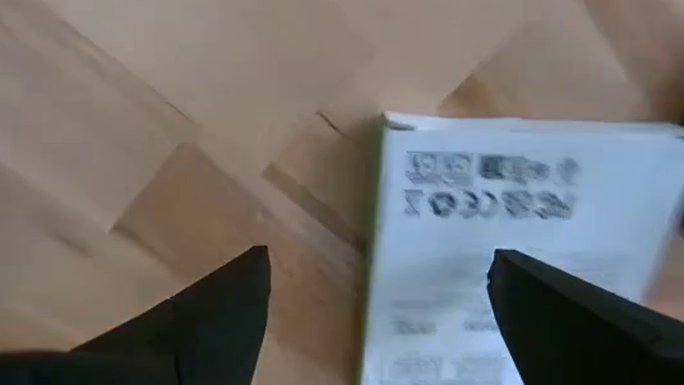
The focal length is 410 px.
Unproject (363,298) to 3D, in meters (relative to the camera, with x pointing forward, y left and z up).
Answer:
(0.139, -0.007, -0.036)

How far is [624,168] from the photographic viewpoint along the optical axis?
0.11 metres

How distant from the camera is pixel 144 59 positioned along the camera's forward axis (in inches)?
4.10

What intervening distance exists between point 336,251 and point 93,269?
0.246 feet

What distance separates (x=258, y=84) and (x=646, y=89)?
10.9 cm

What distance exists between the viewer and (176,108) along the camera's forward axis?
11.0 cm

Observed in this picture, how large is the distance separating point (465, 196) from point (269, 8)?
6.9 centimetres

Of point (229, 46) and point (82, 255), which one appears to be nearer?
point (229, 46)

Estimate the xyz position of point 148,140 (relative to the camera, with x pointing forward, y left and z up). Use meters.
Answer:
(0.113, 0.053, 0.014)

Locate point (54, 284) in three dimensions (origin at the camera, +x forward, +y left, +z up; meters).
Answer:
(0.128, 0.089, -0.029)

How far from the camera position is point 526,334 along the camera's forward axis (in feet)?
0.28

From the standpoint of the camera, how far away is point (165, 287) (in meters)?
0.13

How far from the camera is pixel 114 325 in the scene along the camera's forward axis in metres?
0.14

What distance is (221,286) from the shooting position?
80 mm

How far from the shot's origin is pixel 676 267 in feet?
0.47

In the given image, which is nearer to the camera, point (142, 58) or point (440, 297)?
point (142, 58)

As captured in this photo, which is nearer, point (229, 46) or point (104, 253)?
point (229, 46)

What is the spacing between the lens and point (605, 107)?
0.12 meters

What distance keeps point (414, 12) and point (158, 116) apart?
0.07 meters

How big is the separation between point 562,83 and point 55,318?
0.17m

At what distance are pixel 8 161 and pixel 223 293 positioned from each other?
0.269 feet
